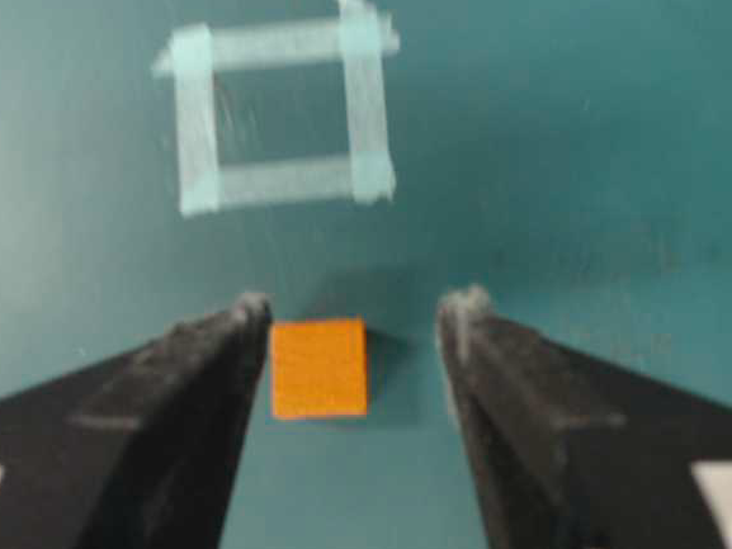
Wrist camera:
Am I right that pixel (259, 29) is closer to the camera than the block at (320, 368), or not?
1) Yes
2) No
2) No
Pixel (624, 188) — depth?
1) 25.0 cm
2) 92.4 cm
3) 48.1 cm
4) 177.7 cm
1) 25.0 cm
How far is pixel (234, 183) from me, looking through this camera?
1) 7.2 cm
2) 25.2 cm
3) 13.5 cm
2) 25.2 cm
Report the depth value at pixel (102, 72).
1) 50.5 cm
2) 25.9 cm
2) 25.9 cm
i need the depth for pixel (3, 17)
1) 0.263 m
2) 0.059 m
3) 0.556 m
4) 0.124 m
1) 0.263 m
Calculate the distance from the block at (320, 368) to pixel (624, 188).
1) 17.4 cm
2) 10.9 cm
2) 10.9 cm
